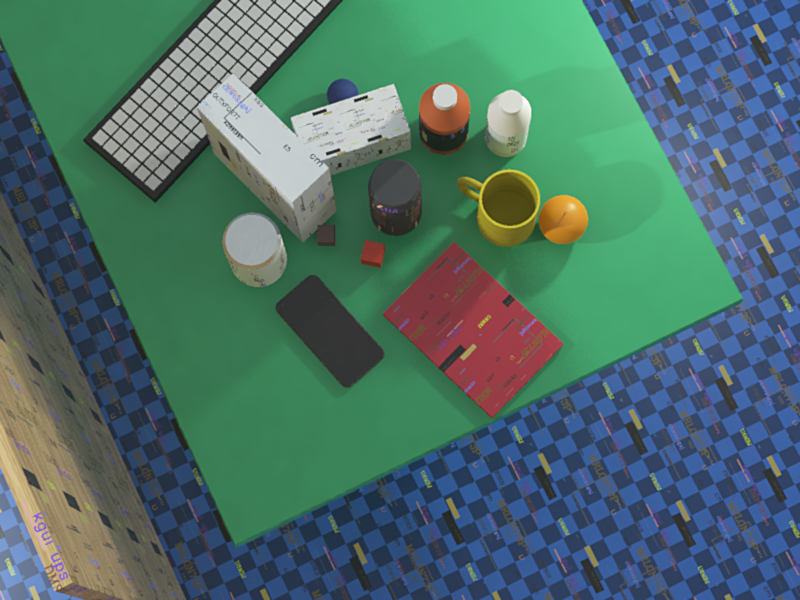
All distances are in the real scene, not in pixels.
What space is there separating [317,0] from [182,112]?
23.9cm

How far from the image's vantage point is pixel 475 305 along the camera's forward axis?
2359mm

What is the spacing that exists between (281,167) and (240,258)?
0.141m

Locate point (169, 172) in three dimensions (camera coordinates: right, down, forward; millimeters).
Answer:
(-306, -169, 2396)

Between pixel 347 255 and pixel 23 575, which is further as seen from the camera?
pixel 23 575

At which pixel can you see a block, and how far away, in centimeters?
[326,235], 236.9 centimeters

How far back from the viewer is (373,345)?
235.2cm

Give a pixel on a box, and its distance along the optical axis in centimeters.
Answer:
(268, 157), 220.8 centimeters

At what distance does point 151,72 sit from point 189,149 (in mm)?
121

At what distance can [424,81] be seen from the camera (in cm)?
243.7

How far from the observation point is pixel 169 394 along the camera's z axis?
2.349 metres

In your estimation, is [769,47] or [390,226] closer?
[390,226]

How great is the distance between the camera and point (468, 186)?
2.405 metres

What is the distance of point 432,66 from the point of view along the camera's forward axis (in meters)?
2.442

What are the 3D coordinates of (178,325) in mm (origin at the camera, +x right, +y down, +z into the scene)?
(-291, 33, 2369)

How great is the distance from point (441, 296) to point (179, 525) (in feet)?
2.682

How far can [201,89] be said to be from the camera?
7.942 ft

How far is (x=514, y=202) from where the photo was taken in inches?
94.30
